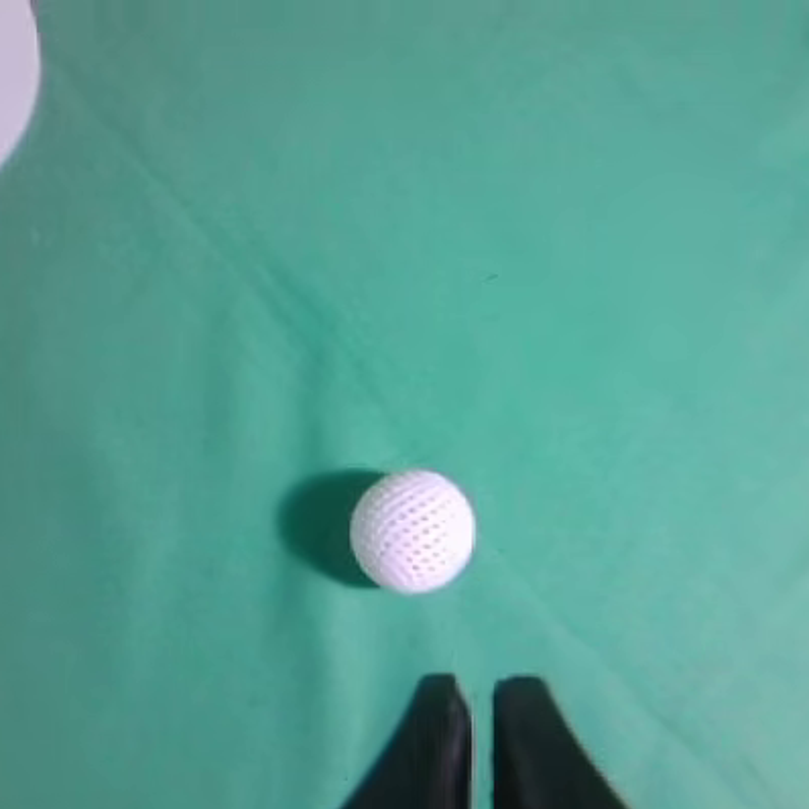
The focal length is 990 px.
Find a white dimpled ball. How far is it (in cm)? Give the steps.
Location: (411, 523)
Opposite edges: (352, 531), (474, 531)
Apparent size = 474 - 352 = 122 px
Physical size ≈ 4.1 cm
Depth = focal length * physical size / apparent size = 990 * 4.1 / 122 = 33.3 cm
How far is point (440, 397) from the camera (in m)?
0.37
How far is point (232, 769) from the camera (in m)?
0.34
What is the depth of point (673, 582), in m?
0.37
